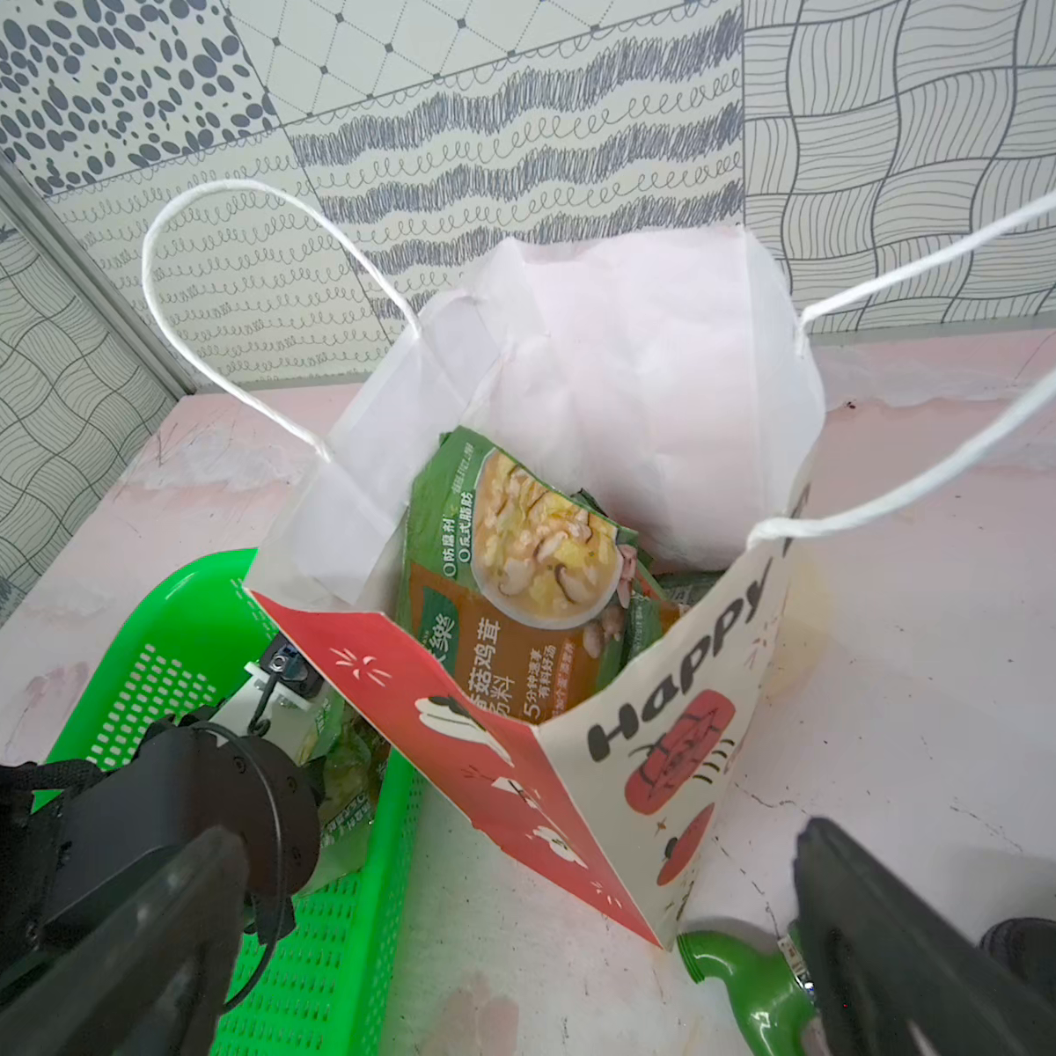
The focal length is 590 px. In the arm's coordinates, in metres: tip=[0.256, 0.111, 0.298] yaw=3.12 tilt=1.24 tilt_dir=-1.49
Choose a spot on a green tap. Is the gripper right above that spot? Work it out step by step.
Green tap: pixel (767, 980)
Spot straight below the gripper: (673, 1034)
Gap right in the picture ~ 0.048 m
Gap up in the picture ~ 0.016 m
Picture right, in the arm's axes = (cos(yaw), sin(yaw)) = (cos(3.12), sin(3.12)) = (-1.000, 0.022)
Picture up, in the arm's axes = (-sin(yaw), cos(yaw)) = (-0.022, -1.000)
Move = gap right * picture right + gap up * picture up = 0.048 * (-1.000, 0.022) + 0.016 * (-0.022, -1.000) = (-0.048, -0.015) m
Target = tip + move = (0.256, 0.111) + (-0.048, -0.015) = (0.208, 0.096) m
Length of the move = sqrt((-0.048)**2 + (-0.015)**2) = 0.050 m
Lined up (within 0.02 m)? 0.050 >= 0.02, so no
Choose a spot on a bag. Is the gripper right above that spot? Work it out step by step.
Bag: pixel (620, 357)
Spot straight below the gripper: (673, 1034)
Gap right in the picture ~ 0.033 m, after correcting for the viewing angle (in raw pixels, the point is left of the landing spot)
Gap up in the picture ~ 0.228 m
Picture right, in the arm's axes = (cos(yaw), sin(yaw)) = (cos(3.12), sin(3.12)) = (-1.000, 0.022)
Picture up, in the arm's axes = (-sin(yaw), cos(yaw)) = (-0.022, -1.000)
Move = gap right * picture right + gap up * picture up = 0.033 * (-1.000, 0.022) + 0.228 * (-0.022, -1.000) = (-0.038, -0.227) m
Target = tip + move = (0.256, 0.111) + (-0.038, -0.227) = (0.218, -0.116) m
Length of the move = sqrt((-0.038)**2 + (-0.227)**2) = 0.230 m
Lined up (within 0.02 m)? 0.230 >= 0.02, so no
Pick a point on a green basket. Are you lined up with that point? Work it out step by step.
Green basket: pixel (198, 628)
Spot straight below the gripper: (673, 1034)
Gap right in the picture ~ -0.323 m
Gap up in the picture ~ 0.231 m
Picture right, in the arm's axes = (cos(yaw), sin(yaw)) = (cos(3.12), sin(3.12)) = (-1.000, 0.022)
Picture up, in the arm's axes = (-sin(yaw), cos(yaw)) = (-0.022, -1.000)
Move = gap right * picture right + gap up * picture up = -0.323 * (-1.000, 0.022) + 0.231 * (-0.022, -1.000) = (0.318, -0.238) m
Target = tip + move = (0.256, 0.111) + (0.318, -0.238) = (0.574, -0.127) m
Length of the move = sqrt(0.318**2 + (-0.238)**2) = 0.397 m
Lined up (within 0.02 m)? 0.397 >= 0.02, so no
